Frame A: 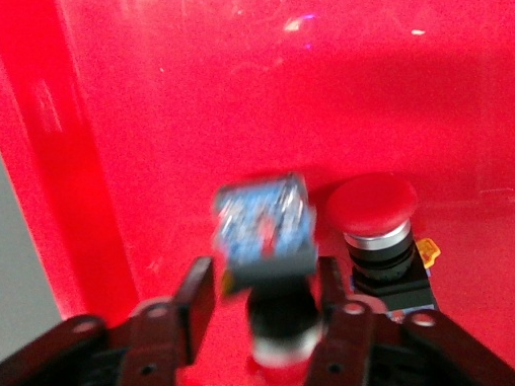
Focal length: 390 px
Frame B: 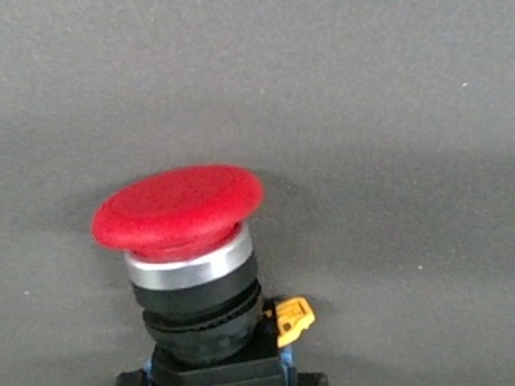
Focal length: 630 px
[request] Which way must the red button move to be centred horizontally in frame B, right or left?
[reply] right
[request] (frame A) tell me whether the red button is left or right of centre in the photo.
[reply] right
